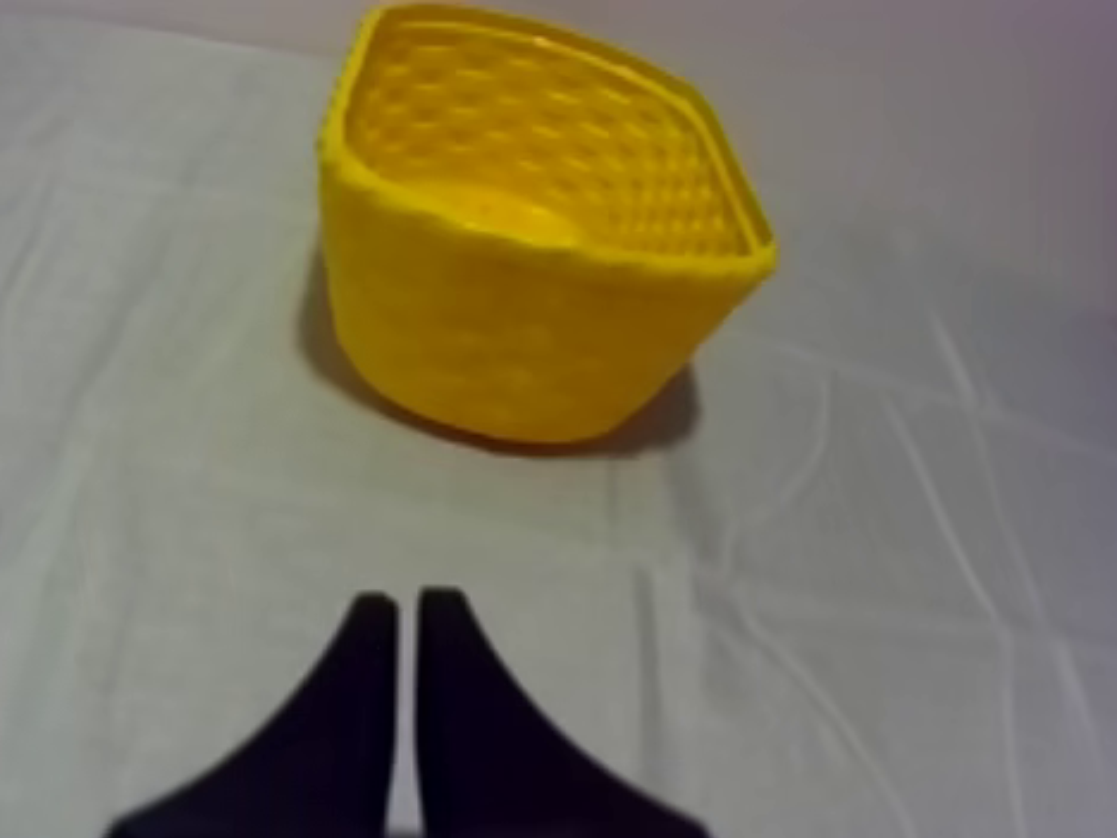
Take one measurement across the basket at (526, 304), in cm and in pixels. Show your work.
Real size ~ 15.8 cm
Edges: (321, 173), (744, 298)
Size in pixels = sqrt((744 - 321)**2 + (298 - 173)**2) = 441 px
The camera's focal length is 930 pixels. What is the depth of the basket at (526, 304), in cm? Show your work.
Distance from the camera = focal length * real size / size in pixels = 930 * 15.8 / 441 = 33.3 cm
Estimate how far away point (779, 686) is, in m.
0.327
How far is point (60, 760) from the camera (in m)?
0.247
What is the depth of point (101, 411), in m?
0.341
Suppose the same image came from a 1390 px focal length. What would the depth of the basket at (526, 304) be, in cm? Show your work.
Distance from the camera = focal length * real size / size in pixels = 1390 * 15.8 / 441 = 49.8 cm
